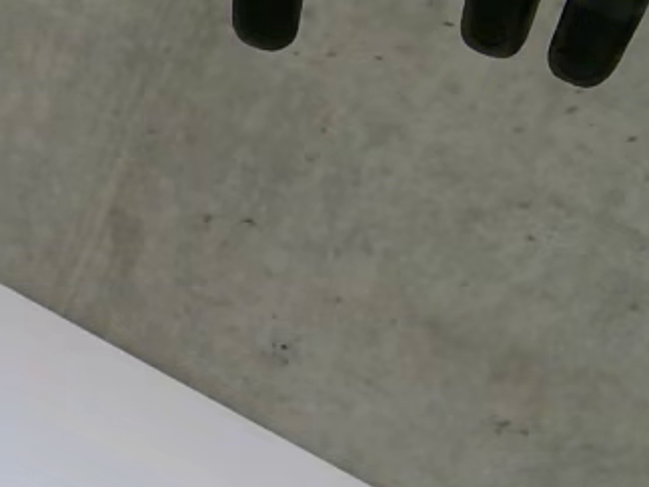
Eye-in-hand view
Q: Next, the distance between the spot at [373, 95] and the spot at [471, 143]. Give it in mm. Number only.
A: 90
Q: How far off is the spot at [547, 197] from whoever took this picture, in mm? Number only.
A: 651
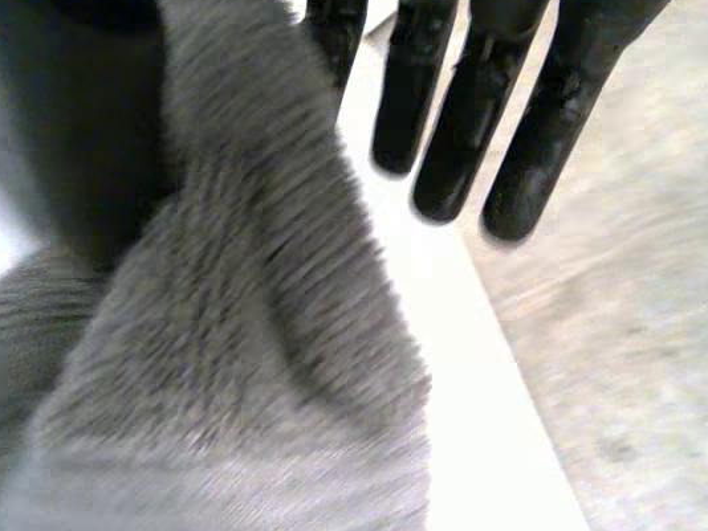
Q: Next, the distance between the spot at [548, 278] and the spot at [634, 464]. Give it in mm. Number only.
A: 230
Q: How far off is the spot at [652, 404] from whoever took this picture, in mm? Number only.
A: 578
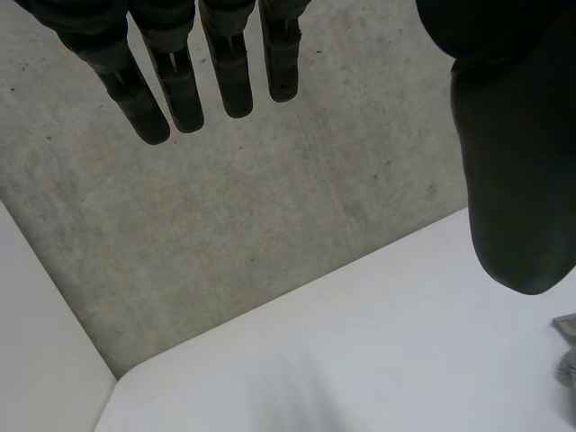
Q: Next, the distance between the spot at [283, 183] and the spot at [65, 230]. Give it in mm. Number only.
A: 419
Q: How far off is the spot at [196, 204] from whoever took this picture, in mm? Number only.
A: 683
